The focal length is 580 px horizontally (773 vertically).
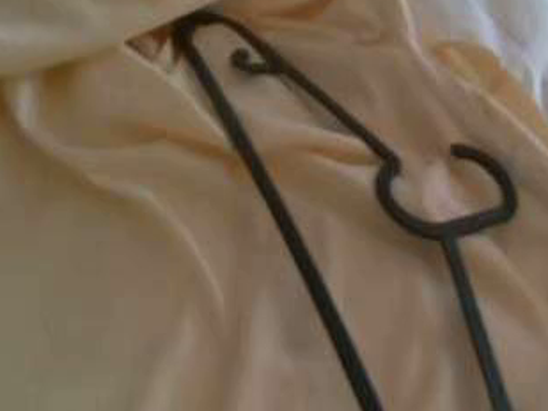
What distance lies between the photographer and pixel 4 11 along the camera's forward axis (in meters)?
0.37

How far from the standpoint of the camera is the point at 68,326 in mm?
292

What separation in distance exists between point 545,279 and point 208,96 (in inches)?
9.00

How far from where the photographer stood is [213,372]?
0.28 m

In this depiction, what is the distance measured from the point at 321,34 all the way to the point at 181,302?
0.725 feet

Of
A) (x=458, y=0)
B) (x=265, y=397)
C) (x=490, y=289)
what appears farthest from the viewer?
(x=458, y=0)

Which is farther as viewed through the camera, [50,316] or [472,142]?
[472,142]

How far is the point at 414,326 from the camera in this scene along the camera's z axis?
0.29 meters

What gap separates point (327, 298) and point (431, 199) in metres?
0.10

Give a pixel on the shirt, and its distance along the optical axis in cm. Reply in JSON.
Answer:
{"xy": [64, 342], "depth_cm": 28.8}

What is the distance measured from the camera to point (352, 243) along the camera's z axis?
1.082 feet

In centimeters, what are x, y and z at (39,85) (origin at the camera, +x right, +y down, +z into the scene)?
(-13.2, -5.0, 36.5)

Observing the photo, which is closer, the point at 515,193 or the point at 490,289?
the point at 490,289

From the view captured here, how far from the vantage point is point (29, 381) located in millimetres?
277

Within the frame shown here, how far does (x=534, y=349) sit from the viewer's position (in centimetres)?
28.2

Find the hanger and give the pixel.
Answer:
(383, 183)

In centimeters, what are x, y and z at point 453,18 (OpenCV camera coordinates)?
(15.3, -12.0, 48.4)

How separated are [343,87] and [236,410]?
0.21 metres

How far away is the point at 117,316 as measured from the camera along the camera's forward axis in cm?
29.7
